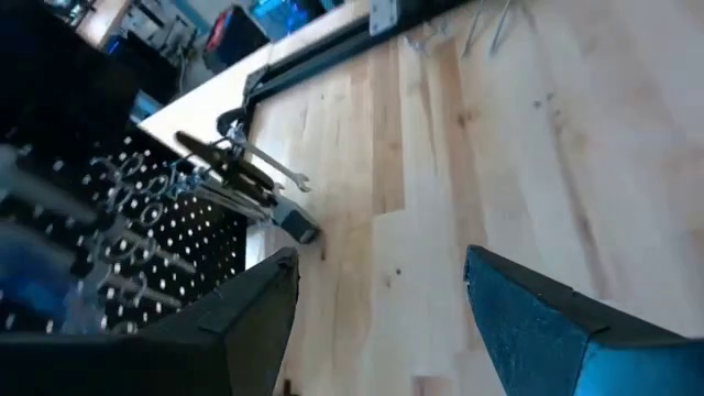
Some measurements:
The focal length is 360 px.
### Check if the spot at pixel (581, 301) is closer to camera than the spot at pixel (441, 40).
Yes.

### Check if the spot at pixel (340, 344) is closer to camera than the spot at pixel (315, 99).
Yes.

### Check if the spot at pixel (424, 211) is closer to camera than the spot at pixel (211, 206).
Yes.

